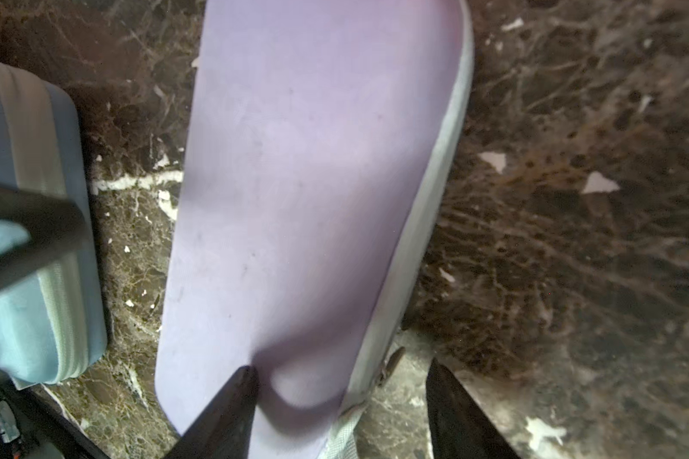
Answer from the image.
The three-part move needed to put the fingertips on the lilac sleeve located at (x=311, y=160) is 1cm to the left, 6cm up and 2cm forward.
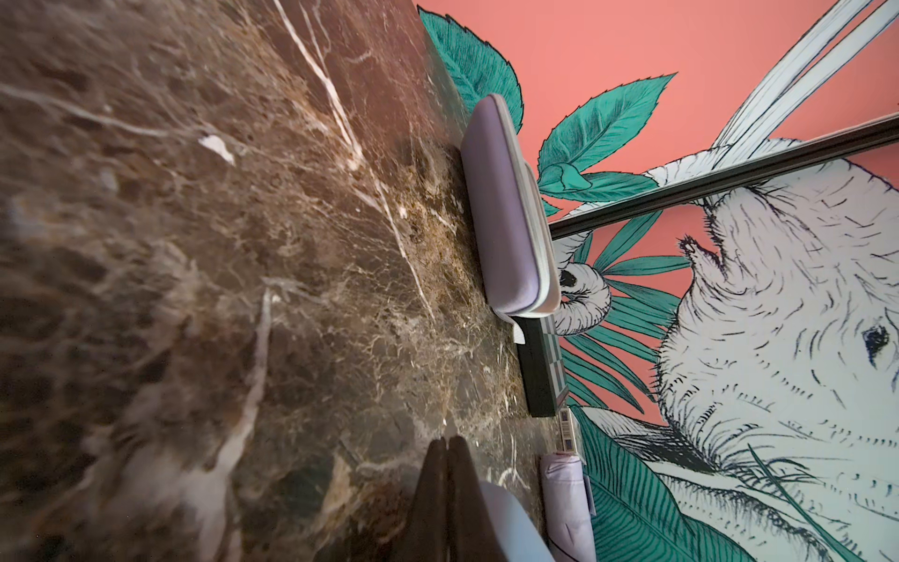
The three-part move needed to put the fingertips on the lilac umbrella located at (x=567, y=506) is 12cm to the right, 22cm down and 11cm forward.
